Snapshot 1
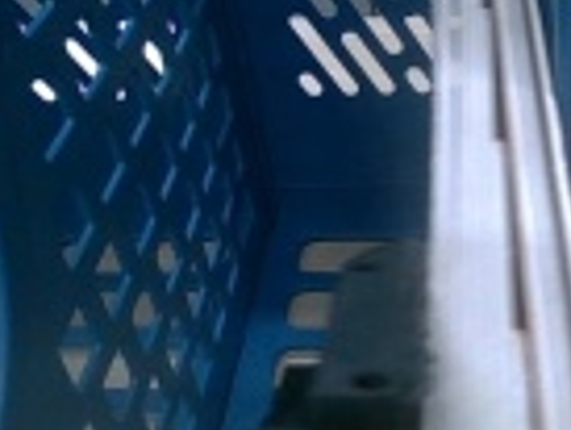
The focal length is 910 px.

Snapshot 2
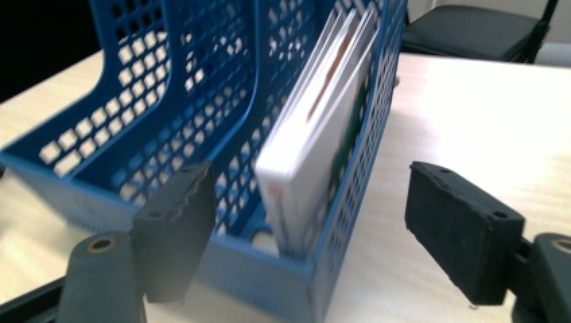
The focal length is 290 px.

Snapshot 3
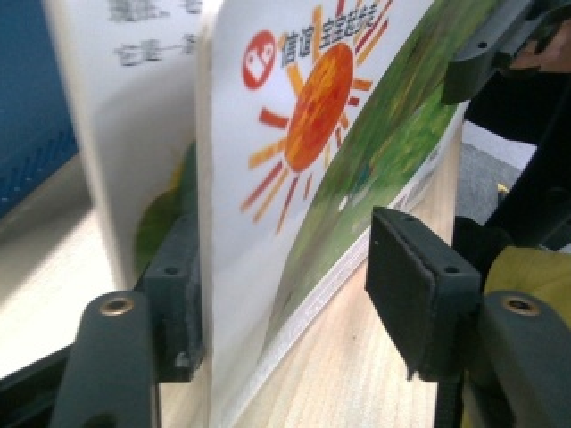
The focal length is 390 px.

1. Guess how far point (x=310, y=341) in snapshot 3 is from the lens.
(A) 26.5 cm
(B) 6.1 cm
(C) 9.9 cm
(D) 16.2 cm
D
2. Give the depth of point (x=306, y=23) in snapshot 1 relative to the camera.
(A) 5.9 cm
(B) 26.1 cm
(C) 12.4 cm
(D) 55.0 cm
B
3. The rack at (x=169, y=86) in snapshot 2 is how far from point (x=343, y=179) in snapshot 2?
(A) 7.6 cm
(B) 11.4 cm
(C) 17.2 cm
C
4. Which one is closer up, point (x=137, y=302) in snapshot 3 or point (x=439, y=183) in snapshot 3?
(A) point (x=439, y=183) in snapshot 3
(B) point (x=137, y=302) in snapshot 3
B
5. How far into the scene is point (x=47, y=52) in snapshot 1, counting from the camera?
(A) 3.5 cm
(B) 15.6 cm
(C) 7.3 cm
B
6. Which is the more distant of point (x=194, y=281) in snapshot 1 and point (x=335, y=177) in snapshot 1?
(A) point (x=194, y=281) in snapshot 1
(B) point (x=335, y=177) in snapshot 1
B
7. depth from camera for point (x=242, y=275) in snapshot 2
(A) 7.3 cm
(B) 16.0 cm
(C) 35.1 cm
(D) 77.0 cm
B
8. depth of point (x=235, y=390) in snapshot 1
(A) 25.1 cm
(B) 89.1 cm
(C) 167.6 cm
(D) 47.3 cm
A
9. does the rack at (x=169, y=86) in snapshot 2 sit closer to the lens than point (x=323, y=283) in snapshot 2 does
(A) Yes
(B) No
B
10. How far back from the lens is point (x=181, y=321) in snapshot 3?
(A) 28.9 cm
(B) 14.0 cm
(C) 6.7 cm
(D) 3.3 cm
C
